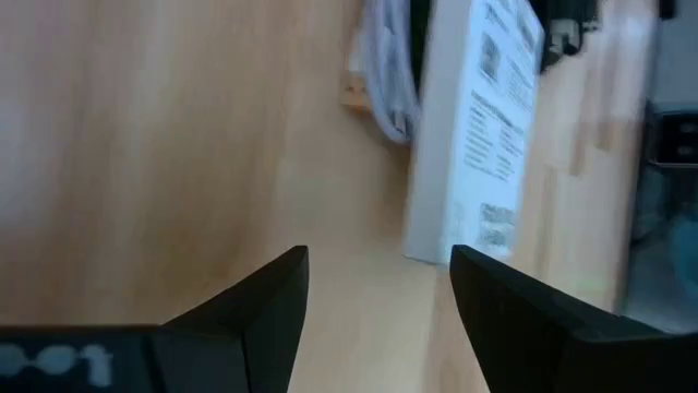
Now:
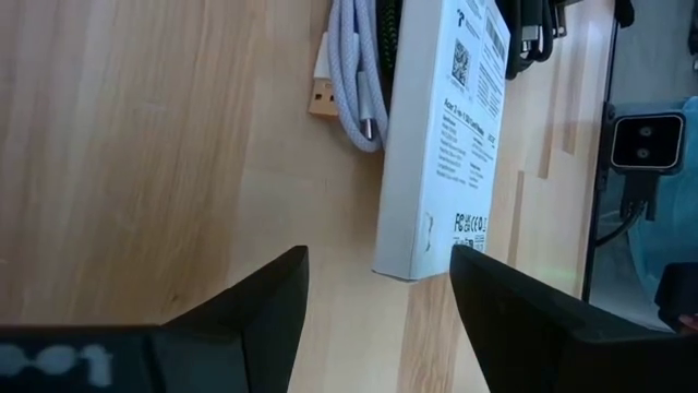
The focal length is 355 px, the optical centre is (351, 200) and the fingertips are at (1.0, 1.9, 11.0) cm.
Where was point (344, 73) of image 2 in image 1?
[376, 68]
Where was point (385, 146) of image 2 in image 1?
[415, 137]
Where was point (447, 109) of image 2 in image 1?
[475, 101]
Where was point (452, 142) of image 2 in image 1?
[479, 133]
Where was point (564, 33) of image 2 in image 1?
[599, 26]
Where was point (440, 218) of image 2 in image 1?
[467, 206]
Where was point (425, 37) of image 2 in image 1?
[455, 31]
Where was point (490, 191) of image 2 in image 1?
[518, 185]
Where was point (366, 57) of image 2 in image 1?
[398, 51]
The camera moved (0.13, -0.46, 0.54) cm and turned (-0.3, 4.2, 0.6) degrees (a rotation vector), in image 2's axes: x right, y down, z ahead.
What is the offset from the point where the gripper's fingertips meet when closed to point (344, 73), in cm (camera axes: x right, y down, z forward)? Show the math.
Match in image 1: (376, 68)
Lens distortion: small
Corrected for the turn = (376, 68) rotated by (0.3, -4.2, -0.6) degrees = (349, 66)
Disparity in y = 66 - 73 = -7 px, too small to triangulate
Depth by eye: about 11.3 cm
Right of the camera = (x - centre x) * depth / focal length = (344 - 351) * 11.3 / 355 = -0.2 cm
Down from the camera = (y - centre y) * depth / focal length = (73 - 200) * 11.3 / 355 = -4.0 cm
From the fingertips = (right, down, depth) - fingertips = (-0.2, -4.0, 11.3) - (1.0, 1.9, 11.0) = (-1.2, -5.9, 0.3) cm
Between the fingers? no
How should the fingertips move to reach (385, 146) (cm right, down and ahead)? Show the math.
Match in image 1: (415, 137)
Lens distortion: small
Corrected for the turn = (415, 137) rotated by (0.3, -4.2, -0.6) degrees = (388, 135)
Disparity in y = 135 - 146 = -11 px
Pixels from centre = 135 - 200 = -65 px
Depth = (focal length * move down - pixels from centre * move ahead) / disparity = (355 * (-0.46) - (-65) * 0.54) / (-11) = (-163.3 - (-35.1)) / (-11) = -128.2 / (-11) = 11.7 cm
Right of the camera = (x - centre x) * depth / focal length = (385 - 351) * 11.7 / 355 = 1.1 cm
Down from the camera = (y - centre y) * depth / focal length = (146 - 200) * 11.7 / 355 = -1.8 cm
From the fingertips = (right, down, depth) - fingertips = (1.1, -1.8, 11.7) - (1.0, 1.9, 11.0) = (0.1, -3.7, 0.7) cm
Between the fingers? no
